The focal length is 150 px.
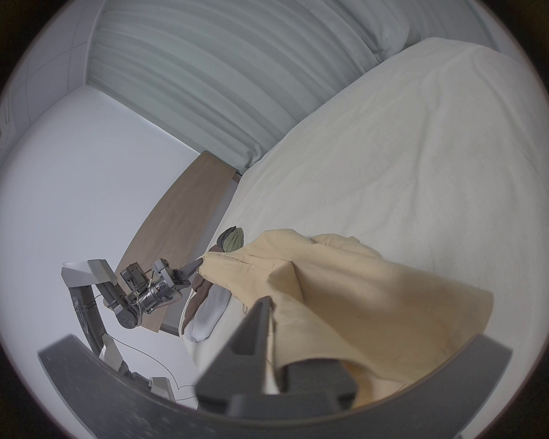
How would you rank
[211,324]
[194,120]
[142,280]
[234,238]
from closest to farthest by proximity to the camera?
[142,280], [211,324], [234,238], [194,120]

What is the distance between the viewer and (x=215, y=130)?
3.688ft

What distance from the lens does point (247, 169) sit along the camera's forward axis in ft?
4.544

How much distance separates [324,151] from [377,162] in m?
0.227

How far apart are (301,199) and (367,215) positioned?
0.692ft

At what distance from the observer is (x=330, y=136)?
47.0 centimetres

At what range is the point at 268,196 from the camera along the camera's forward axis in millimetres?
621

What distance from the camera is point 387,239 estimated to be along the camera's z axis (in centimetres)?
17.4

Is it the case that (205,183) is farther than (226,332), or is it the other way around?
(205,183)

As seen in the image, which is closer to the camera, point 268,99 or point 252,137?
point 268,99

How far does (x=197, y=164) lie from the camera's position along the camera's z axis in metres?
1.209

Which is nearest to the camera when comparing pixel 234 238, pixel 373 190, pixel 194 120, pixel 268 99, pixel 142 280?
pixel 373 190

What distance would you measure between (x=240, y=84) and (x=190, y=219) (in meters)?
1.053

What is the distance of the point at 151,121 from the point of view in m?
1.030

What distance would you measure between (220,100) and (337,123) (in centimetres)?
97.1

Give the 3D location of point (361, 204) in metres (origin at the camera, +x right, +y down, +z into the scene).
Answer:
(0.154, -0.026, 0.239)

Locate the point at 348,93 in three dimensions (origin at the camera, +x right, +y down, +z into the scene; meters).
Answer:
(0.395, -0.666, 0.578)

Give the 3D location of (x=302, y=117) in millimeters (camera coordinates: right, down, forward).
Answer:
(212, -760, 958)

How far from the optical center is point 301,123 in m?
0.924

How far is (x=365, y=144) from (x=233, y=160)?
48.91 inches

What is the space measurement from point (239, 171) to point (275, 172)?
2.790ft

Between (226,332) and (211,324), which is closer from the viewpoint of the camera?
(226,332)

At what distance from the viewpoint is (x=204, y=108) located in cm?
98.1
